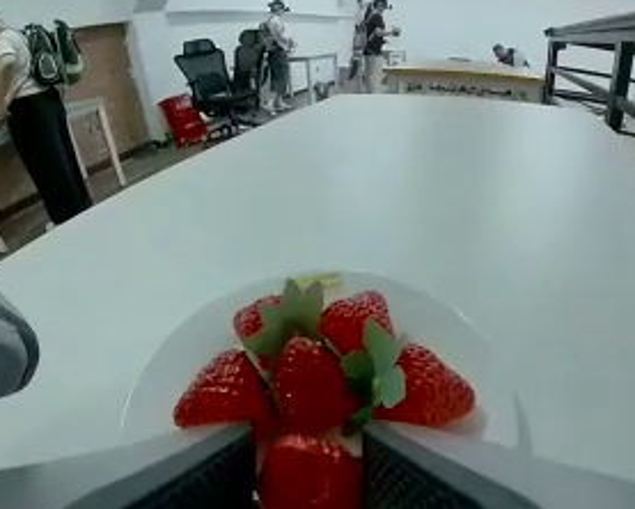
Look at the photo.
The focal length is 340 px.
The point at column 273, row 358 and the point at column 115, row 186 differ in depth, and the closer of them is the point at column 273, row 358.
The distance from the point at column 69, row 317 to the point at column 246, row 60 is 365.0 cm.
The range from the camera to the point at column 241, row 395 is 10.7 cm.
